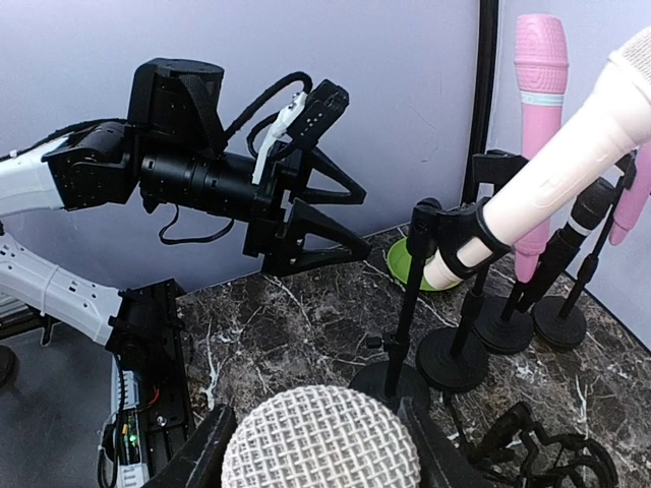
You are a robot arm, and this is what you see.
Q: Tell me the distance between the camera and the spot at pixel (554, 365). [millimeters] A rough figure will do.
A: about 427 millimeters
Q: Tell me whether the spot at pixel (555, 53) is closer to the camera than the spot at pixel (111, 448). (Y/N)
A: Y
Q: Check which of the spot at pixel (466, 416) and the spot at pixel (217, 436) is farther from the camera.
A: the spot at pixel (466, 416)
Q: Which is farther from the spot the photo was taken from, the spot at pixel (373, 434) or the spot at pixel (93, 347)?
A: the spot at pixel (93, 347)
